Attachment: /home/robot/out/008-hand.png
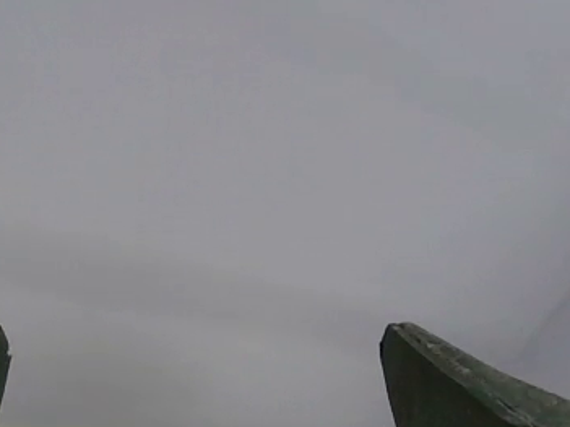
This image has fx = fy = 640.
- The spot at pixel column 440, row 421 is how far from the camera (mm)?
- It's 114 mm away.
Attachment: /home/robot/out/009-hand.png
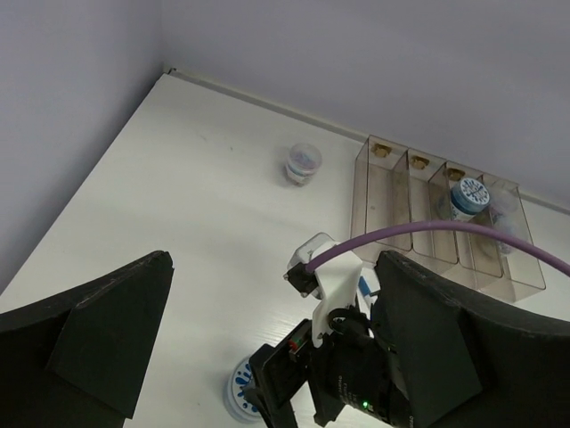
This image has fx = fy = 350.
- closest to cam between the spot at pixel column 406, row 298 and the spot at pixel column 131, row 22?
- That's the spot at pixel column 406, row 298.
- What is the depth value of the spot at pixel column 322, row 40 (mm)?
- About 619 mm.
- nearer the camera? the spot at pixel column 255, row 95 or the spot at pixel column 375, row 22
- Pretty sure it's the spot at pixel column 375, row 22.
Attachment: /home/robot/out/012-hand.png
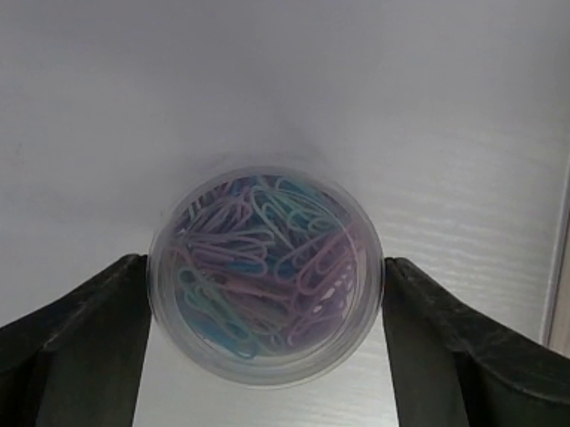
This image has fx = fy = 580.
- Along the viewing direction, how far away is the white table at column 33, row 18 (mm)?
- I'd estimate 192 mm.
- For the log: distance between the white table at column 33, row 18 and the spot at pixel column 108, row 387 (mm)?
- My estimate is 135 mm.
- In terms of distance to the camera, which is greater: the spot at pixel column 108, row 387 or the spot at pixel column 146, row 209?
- The spot at pixel column 146, row 209 is farther.
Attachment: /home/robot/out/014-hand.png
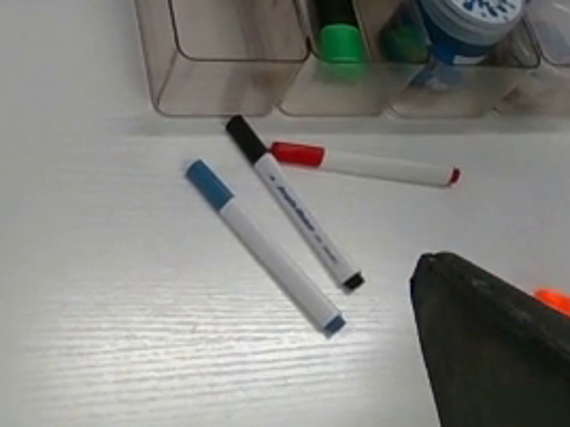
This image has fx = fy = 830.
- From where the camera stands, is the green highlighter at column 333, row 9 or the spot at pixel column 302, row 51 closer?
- The nearer one is the spot at pixel column 302, row 51.
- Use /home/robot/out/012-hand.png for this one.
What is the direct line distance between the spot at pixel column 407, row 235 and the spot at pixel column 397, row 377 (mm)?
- About 78 mm, straight-line.
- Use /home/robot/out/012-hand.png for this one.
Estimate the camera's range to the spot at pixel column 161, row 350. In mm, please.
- Roughly 204 mm.
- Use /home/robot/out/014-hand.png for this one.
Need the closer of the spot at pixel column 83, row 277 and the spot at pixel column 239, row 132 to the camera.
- The spot at pixel column 83, row 277 is nearer the lens.
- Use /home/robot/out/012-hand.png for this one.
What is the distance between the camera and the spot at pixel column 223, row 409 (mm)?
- Depth: 207 mm.
